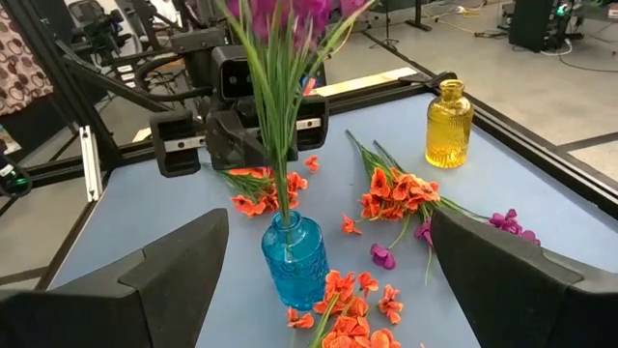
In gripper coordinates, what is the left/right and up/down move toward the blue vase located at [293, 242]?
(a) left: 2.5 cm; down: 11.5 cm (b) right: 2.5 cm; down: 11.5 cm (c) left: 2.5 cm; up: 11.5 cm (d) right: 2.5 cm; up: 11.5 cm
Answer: a
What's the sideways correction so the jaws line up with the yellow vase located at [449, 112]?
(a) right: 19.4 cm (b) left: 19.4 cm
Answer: a
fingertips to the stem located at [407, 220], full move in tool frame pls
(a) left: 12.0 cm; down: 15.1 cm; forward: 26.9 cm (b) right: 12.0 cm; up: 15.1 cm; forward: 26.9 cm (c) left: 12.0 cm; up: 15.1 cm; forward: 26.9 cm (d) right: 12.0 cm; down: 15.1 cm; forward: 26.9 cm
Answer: d
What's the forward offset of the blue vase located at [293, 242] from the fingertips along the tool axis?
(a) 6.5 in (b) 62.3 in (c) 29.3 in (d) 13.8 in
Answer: a
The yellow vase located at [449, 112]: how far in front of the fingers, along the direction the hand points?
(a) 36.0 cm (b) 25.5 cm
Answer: a
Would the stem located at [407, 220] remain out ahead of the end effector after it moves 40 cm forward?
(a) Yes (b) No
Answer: b
